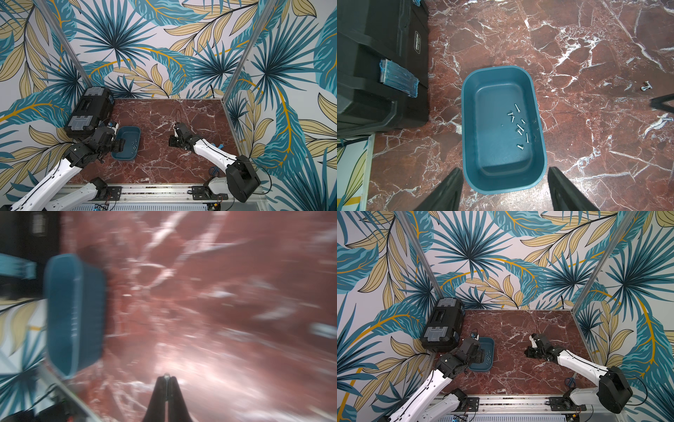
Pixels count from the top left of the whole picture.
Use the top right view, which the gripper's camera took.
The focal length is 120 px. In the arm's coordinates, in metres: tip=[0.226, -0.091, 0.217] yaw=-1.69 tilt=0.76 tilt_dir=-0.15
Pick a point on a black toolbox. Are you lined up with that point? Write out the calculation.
Black toolbox: at (373, 64)
Where the gripper would land if it went straight down: (502, 152)
Gap right in the picture: about -0.214 m
Gap up in the picture: about 0.138 m
Picture right, in the arm's axes = (cos(yaw), sin(yaw)) = (cos(-1.69), sin(-1.69)) = (-0.119, -0.993)
Picture up, in the arm's axes = (-sin(yaw), cos(yaw)) = (0.993, -0.119)
Move = gap right * picture right + gap up * picture up = -0.214 * (-0.119, -0.993) + 0.138 * (0.993, -0.119) = (0.163, 0.196) m
Goal = tip + move = (0.226, -0.091) + (0.163, 0.196) = (0.389, 0.105) m
Distance to move = sqrt(0.163^2 + 0.196^2) = 0.255 m
Lined up (within 0.02 m)? 0.255 >= 0.02, so no
